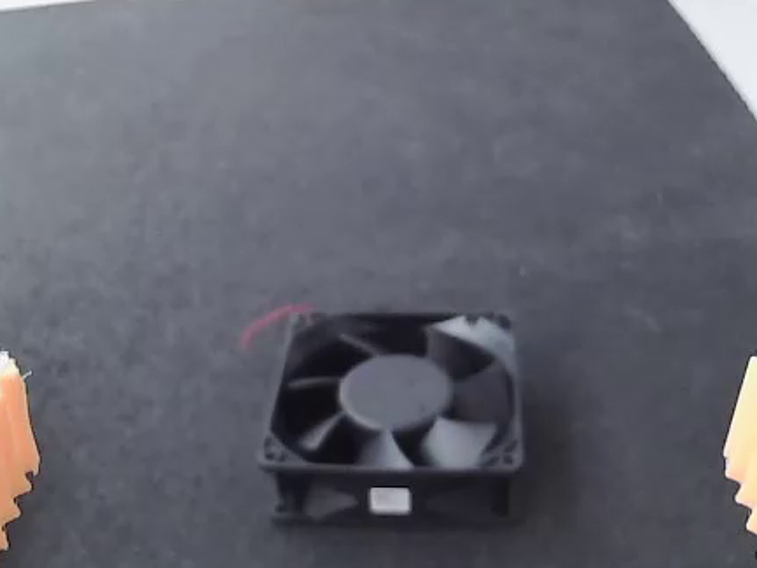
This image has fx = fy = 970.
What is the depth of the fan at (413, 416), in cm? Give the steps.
Real size ≈ 9.4 cm
Edges: (270, 416), (520, 416)
Apparent size = 520 − 270 = 250 px
Distance = focal length × real size / apparent size = 970 × 9.4 / 250 = 36.5 cm
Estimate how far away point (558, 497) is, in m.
0.35
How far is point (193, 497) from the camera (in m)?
0.36
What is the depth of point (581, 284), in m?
0.48
